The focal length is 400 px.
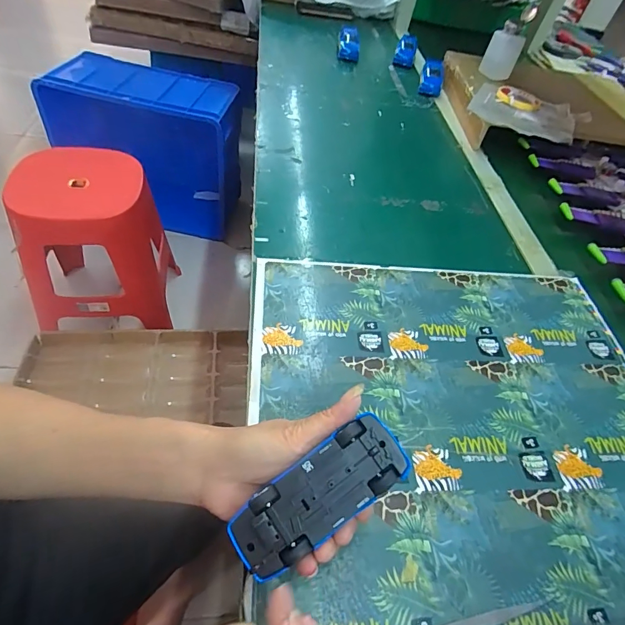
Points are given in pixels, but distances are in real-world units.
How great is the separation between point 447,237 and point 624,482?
360mm

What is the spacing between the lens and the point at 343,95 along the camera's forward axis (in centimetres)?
86.6

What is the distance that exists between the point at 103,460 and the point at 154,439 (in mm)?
40

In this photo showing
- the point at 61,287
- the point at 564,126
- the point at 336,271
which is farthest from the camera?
the point at 61,287

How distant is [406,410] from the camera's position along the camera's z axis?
1.353 ft

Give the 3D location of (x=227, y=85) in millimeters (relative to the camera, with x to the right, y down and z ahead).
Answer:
(-299, -799, 1419)

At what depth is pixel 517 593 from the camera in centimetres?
32.3

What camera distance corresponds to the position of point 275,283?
0.50m

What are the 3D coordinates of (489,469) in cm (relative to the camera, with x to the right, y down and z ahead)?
(16.9, 14.9, 38.4)

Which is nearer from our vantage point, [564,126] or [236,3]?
[564,126]

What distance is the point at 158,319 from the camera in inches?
44.44

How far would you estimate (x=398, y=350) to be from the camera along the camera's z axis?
459 mm

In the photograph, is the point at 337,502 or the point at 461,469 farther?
the point at 461,469

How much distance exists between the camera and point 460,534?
34.4 centimetres

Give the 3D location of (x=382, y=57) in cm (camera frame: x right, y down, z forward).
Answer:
(17.5, -64.1, 101.5)

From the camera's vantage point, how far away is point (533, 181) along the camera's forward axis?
77.1 cm

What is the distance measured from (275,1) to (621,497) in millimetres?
1429

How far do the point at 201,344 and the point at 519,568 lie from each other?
0.90 m

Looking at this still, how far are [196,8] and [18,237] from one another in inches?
44.60

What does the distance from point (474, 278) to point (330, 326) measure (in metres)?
0.23

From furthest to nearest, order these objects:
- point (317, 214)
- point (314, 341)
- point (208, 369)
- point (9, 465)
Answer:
1. point (208, 369)
2. point (317, 214)
3. point (314, 341)
4. point (9, 465)

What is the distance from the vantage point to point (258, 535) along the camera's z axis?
272 millimetres

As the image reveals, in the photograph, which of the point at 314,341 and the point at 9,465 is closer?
the point at 9,465
